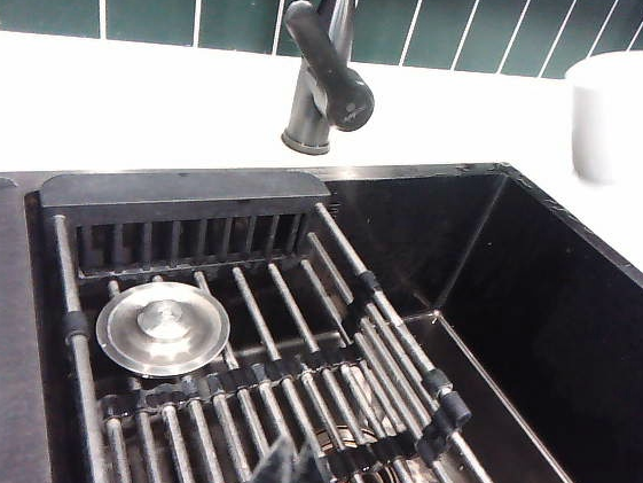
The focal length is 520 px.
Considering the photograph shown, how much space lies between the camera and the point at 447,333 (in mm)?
639

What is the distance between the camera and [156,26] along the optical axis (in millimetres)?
463

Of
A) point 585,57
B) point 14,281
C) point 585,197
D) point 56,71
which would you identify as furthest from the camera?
point 585,57

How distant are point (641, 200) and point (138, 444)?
0.578 metres

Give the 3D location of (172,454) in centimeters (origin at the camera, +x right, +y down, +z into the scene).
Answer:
(-8.8, 12.6, 31.0)

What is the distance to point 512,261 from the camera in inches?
21.96

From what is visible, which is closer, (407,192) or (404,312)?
(407,192)

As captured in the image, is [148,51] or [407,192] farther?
[407,192]

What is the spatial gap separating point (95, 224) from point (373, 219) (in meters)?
0.253

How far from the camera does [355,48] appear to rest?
0.558m

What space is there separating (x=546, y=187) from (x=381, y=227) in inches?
7.64

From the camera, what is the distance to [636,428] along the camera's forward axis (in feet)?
1.476

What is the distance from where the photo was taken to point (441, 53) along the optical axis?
606mm

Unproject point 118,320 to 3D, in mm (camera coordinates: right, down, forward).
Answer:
(-138, 54, 361)

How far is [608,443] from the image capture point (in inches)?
18.67

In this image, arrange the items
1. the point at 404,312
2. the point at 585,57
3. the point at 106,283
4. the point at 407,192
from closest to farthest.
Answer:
the point at 106,283 → the point at 407,192 → the point at 404,312 → the point at 585,57

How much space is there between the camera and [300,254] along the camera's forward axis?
1.537 ft

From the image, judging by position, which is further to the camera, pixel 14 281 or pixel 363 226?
pixel 363 226

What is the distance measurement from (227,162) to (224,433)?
22.8 cm

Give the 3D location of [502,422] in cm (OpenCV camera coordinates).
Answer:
(19.4, 19.4, 54.7)

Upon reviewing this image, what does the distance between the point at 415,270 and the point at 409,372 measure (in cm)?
26.9

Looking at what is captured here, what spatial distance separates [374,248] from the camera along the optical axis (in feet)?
1.775

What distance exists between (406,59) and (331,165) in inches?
7.62
